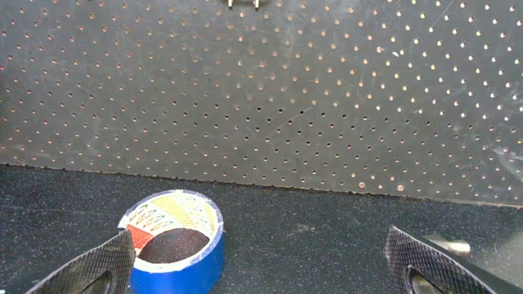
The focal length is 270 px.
Lining my fingers up with the blue tape roll at 189,276 takes a sideways move of six centimetres left.
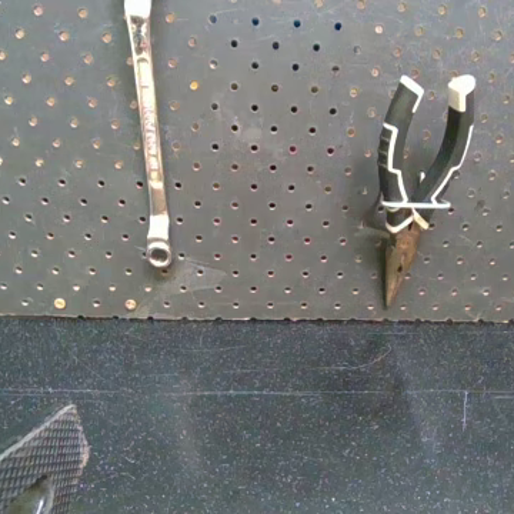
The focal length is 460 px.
Lining my fingers up with the pliers at 399,187 takes a sideways move of five centimetres right.
